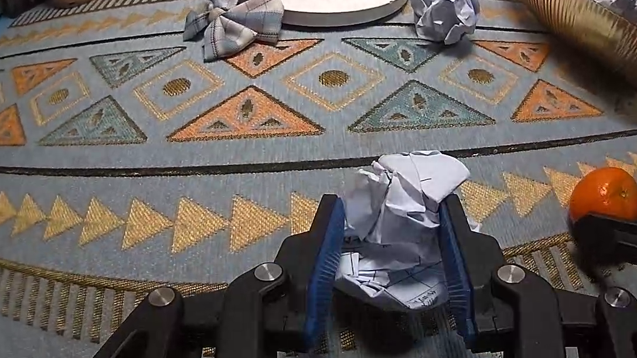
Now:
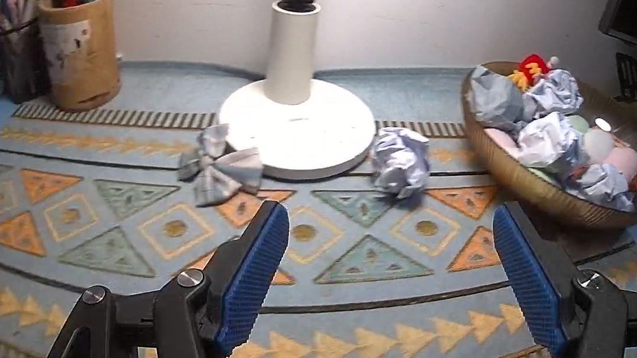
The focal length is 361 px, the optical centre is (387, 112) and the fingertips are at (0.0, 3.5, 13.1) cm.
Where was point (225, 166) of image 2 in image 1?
[238, 14]
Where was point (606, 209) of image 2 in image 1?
out of view
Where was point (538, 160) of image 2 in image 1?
[600, 0]
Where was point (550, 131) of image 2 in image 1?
out of view
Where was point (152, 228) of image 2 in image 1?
[148, 90]
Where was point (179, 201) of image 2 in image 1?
[184, 59]
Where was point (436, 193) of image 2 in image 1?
[486, 44]
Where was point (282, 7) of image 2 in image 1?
out of view
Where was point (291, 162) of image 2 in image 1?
[317, 8]
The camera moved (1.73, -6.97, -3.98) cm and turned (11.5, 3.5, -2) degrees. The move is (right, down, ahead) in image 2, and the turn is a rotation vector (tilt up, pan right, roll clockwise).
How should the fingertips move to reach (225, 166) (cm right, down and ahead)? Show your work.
In image 1: (238, 14)
Lens distortion: too large to triangulate
Estimated depth ~ 27.0 cm
Right of the camera ~ -13.2 cm
Down from the camera ~ 4.4 cm
Offset = (right, down, depth) - fingertips = (-13.2, 4.4, 27.0) - (0.0, 3.5, 13.1) = (-13.2, 0.9, 13.9) cm
Between the fingers? no
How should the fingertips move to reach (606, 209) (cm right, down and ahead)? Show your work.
In image 1: out of view, so can't triangulate
Estimated depth ~ 23.2 cm
Right of the camera ~ 16.8 cm
Down from the camera ~ 7.4 cm
Offset = (right, down, depth) - fingertips = (16.8, 7.4, 23.2) - (0.0, 3.5, 13.1) = (16.8, 3.9, 10.1) cm
Between the fingers? no
